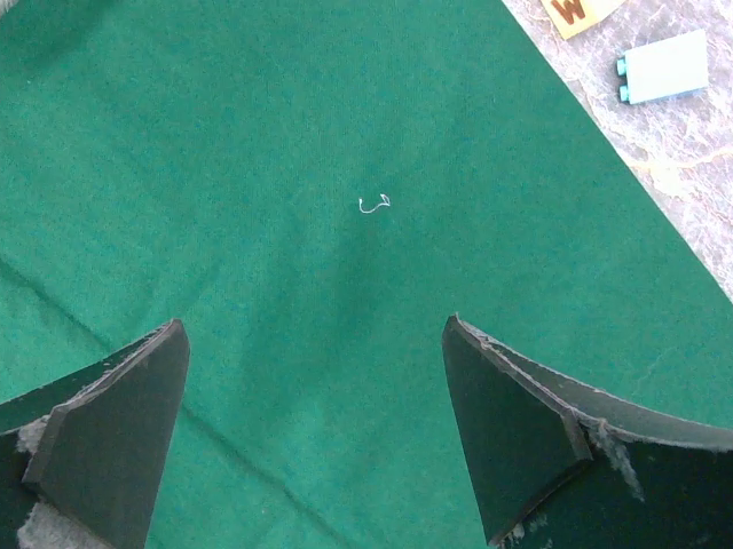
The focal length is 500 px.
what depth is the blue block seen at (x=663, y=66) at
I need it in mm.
~312 mm
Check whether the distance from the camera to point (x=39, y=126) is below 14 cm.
No
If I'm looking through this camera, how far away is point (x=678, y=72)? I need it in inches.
~12.2 in
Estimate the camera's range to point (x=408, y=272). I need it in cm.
~29.5 cm
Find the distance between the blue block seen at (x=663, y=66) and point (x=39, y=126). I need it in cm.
~35.1 cm
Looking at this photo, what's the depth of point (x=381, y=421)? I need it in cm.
~29.8 cm
